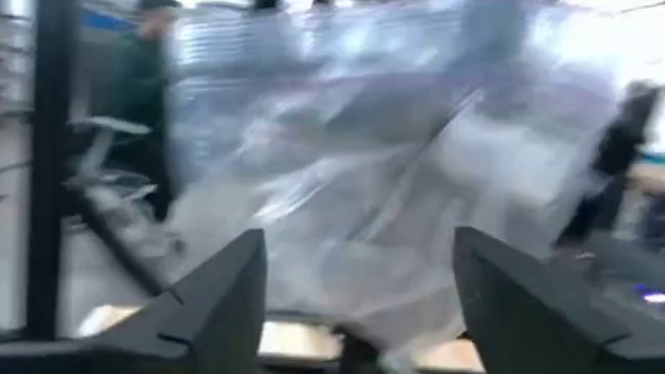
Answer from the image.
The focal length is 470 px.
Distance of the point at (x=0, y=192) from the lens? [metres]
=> The point at (x=0, y=192) has a depth from the camera of 3.069 metres.
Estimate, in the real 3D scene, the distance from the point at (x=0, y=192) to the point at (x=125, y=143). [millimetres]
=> The point at (x=0, y=192) and the point at (x=125, y=143) sit about 1528 millimetres from each other.
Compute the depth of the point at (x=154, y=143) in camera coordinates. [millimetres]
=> The point at (x=154, y=143) has a depth from the camera of 2207 millimetres.
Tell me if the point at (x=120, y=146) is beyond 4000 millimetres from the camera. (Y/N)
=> N
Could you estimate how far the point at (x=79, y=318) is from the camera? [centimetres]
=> From where the picture was taken, the point at (x=79, y=318) is about 64.5 centimetres away.
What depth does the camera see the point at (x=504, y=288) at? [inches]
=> The range from the camera to the point at (x=504, y=288) is 3.2 inches.
